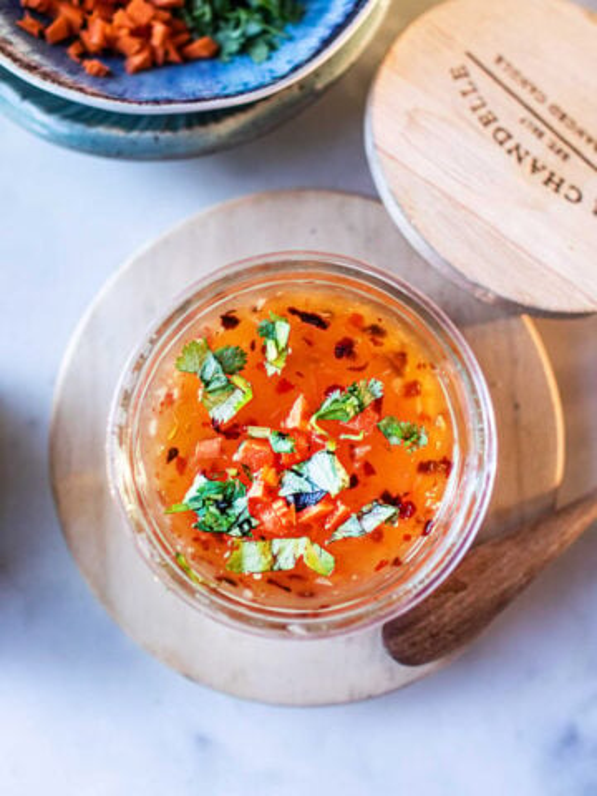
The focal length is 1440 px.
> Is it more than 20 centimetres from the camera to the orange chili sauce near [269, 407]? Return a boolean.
True
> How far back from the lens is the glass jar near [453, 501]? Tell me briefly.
I'd estimate 32.6 centimetres.
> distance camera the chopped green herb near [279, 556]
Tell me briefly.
31.2 centimetres or so.
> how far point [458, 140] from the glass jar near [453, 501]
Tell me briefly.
I'd say 8.2 centimetres.
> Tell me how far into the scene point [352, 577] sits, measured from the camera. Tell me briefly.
32.4 centimetres or so.
